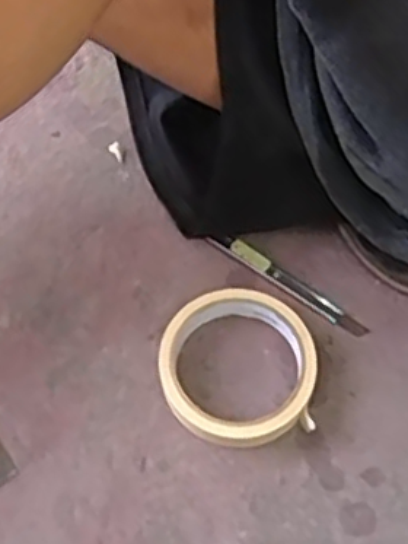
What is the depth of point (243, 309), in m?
0.479
